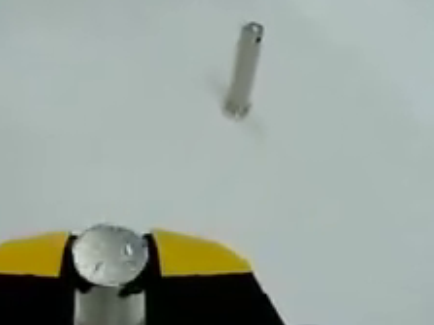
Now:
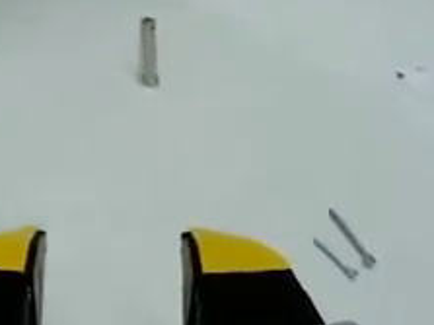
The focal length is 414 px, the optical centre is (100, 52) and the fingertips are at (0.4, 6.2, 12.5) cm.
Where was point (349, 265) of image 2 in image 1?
out of view
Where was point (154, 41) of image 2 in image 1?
[255, 58]
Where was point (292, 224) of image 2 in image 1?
out of view
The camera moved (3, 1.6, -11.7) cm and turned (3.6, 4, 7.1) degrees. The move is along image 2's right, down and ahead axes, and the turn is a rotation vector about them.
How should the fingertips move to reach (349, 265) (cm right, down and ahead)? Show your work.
Same point in image 1: out of view, so can't triangulate
Depth by eye ≈ 19.1 cm
Right of the camera ≈ 14.9 cm
Down from the camera ≈ 12.8 cm
Offset = (right, down, depth) - fingertips = (14.9, 12.8, 19.1) - (0.4, 6.2, 12.5) = (14.5, 6.6, 6.6) cm
Between the fingers? no
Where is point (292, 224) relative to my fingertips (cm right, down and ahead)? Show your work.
Same point in image 1: out of view, so can't triangulate
Depth by eye ≈ 22.7 cm
Right of the camera ≈ 12.2 cm
Down from the camera ≈ 11.0 cm
Offset = (right, down, depth) - fingertips = (12.2, 11.0, 22.7) - (0.4, 6.2, 12.5) = (11.8, 4.8, 10.2) cm
Between the fingers? no
